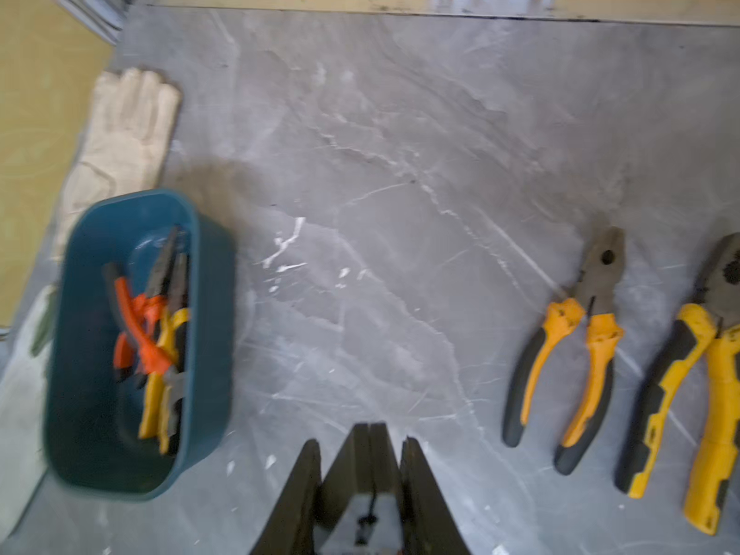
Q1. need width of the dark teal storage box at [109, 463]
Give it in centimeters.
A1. ~17.1 centimeters.

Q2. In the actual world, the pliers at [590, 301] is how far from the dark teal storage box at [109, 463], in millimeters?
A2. ~429 millimeters.

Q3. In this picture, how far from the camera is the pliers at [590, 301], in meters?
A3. ~0.224 meters.

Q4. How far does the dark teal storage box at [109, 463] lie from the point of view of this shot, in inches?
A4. ~11.4 inches.

